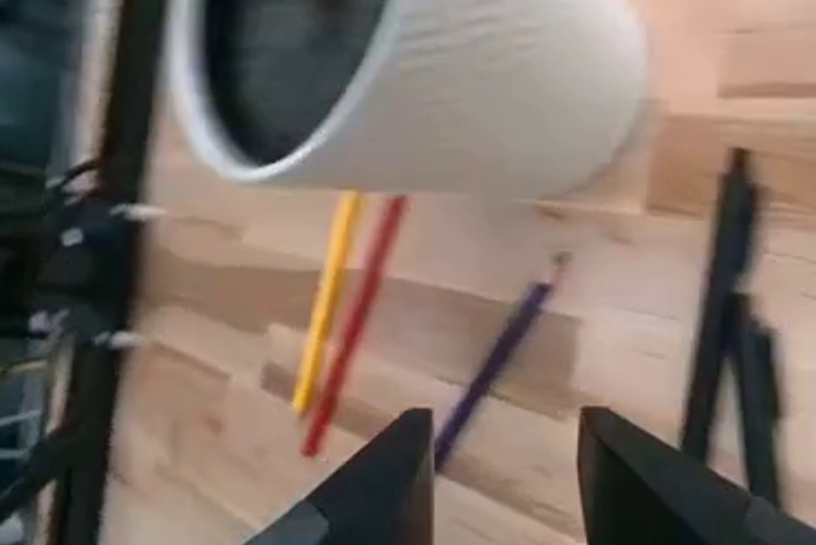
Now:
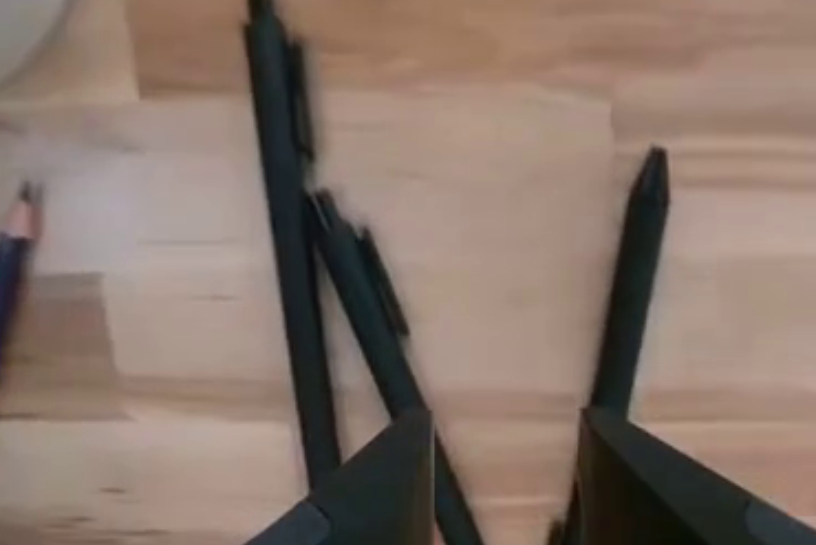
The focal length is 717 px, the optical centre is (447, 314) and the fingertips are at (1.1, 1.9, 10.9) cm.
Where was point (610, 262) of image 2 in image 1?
out of view
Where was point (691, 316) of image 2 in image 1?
out of view
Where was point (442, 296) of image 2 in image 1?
out of view
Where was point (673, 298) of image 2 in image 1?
out of view
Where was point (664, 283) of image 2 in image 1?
out of view
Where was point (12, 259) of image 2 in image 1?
[535, 297]
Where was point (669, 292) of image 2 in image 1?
out of view
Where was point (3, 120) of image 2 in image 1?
[557, 212]
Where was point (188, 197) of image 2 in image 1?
[653, 282]
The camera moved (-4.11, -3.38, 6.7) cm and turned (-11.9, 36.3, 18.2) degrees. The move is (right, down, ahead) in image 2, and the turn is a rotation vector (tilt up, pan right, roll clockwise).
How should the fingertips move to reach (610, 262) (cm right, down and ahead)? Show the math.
Match in image 1: out of view, so can't triangulate
Depth by eye ≈ 18.1 cm
Right of the camera = (x - centre x) × depth / focal length = (610 - 447) × 18.1 / 717 = 4.1 cm
Down from the camera = (y - centre y) × depth / focal length = (262 - 314) × 18.1 / 717 = -1.3 cm
From the fingertips = (right, down, depth) - fingertips = (4.1, -1.3, 18.1) - (1.1, 1.9, 10.9) = (3.0, -3.2, 7.2) cm
Between the fingers? no
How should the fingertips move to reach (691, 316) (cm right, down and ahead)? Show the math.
Match in image 1: out of view, so can't triangulate
Depth by eye ≈ 18.2 cm
Right of the camera = (x - centre x) × depth / focal length = (691 - 447) × 18.2 / 717 = 6.2 cm
Down from the camera = (y - centre y) × depth / focal length = (316 - 314) × 18.2 / 717 = 0.1 cm
From the fingertips = (right, down, depth) - fingertips = (6.2, 0.1, 18.2) - (1.1, 1.9, 10.9) = (5.1, -1.8, 7.3) cm
Between the fingers? no
